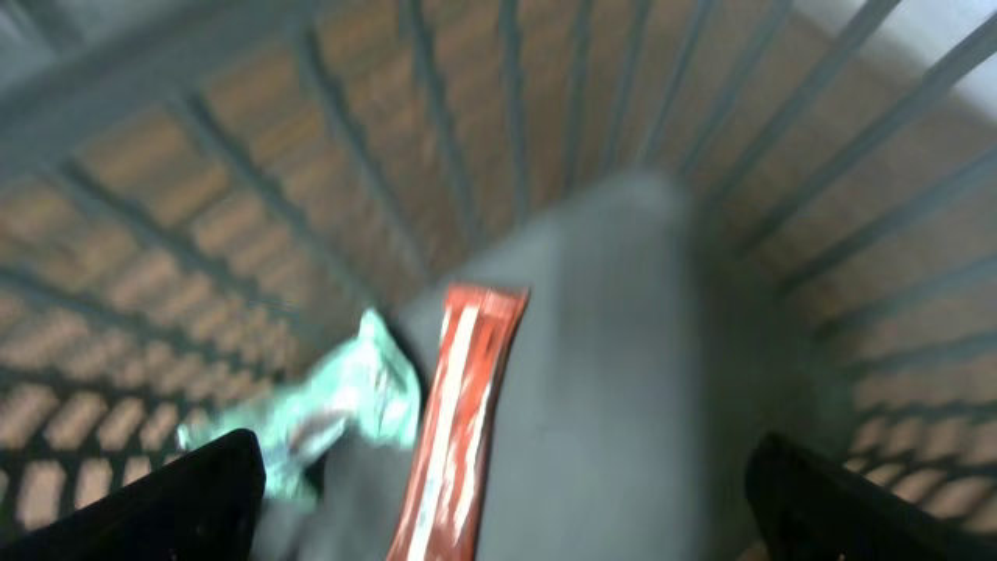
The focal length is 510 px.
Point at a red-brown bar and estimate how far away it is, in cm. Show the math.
Position in the image: (483, 310)
Edge pixels: (425, 418), (490, 432)
Span in pixels = √((490 − 425)² + (432 − 418)²) = 66 px
Physical span ≈ 4.1 cm
Distance from the camera = focal length × physical span / span in pixels = 510 × 4.1 / 66 = 31.7 cm
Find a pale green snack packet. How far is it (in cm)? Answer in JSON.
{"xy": [359, 390], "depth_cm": 29.7}
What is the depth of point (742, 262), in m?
0.33
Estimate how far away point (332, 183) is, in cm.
20.1
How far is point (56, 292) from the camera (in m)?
0.16
